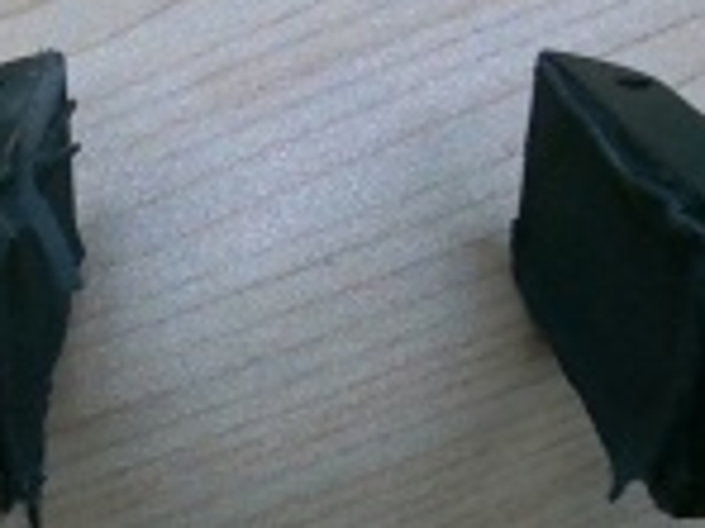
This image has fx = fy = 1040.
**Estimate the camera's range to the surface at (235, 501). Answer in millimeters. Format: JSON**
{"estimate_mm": 105}

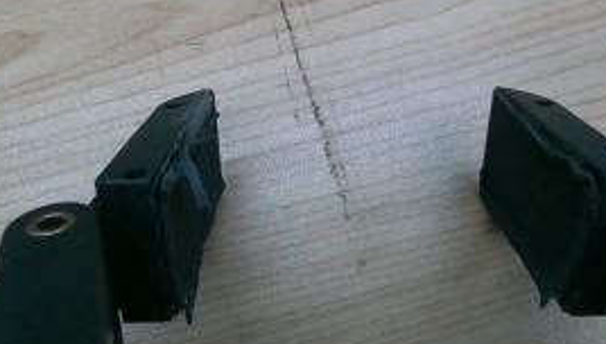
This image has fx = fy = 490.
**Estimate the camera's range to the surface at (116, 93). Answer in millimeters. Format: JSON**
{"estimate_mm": 123}

